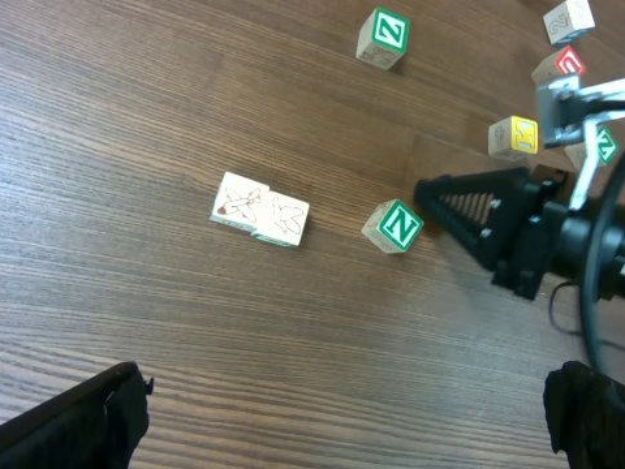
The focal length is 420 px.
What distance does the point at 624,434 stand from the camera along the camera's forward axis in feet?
0.223

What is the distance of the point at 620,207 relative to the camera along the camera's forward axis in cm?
23.3

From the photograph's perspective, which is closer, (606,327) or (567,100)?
(567,100)

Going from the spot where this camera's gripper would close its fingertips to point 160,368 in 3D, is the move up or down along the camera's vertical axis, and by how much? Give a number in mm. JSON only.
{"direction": "down", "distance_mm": 53}

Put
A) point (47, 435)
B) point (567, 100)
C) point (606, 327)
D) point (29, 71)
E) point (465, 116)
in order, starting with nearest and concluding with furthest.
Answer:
point (47, 435), point (567, 100), point (29, 71), point (465, 116), point (606, 327)

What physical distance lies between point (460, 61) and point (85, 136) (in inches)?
12.11

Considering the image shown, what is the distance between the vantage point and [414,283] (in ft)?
1.122

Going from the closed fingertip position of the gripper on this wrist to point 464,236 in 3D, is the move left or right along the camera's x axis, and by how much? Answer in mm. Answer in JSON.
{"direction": "right", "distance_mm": 95}

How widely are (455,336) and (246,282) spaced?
7.12 inches

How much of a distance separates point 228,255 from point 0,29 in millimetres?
195

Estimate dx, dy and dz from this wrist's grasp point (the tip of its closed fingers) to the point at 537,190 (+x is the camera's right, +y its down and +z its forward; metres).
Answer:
(0.125, -0.060, 0.144)

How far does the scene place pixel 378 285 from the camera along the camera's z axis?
13.10 inches

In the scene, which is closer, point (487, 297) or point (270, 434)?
point (270, 434)

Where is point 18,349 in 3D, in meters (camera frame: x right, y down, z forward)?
(-0.173, 0.069, 0.266)

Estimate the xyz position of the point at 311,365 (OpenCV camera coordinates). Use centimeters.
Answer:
(0.0, 9.7, 31.3)

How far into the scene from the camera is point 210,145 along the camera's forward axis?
305mm

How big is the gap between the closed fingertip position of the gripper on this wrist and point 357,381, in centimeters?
24.2

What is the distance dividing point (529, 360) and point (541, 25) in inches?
13.00

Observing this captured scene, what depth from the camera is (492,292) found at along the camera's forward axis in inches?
14.30

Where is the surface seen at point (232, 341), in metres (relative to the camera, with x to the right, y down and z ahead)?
(-0.055, 0.075, 0.299)

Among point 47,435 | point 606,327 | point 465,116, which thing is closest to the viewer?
point 47,435

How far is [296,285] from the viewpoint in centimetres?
31.5

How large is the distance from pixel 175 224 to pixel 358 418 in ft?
0.645

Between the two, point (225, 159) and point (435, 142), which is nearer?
point (225, 159)

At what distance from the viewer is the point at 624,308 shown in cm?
40.9

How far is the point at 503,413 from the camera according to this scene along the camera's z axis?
35.7 centimetres

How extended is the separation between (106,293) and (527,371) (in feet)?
1.149
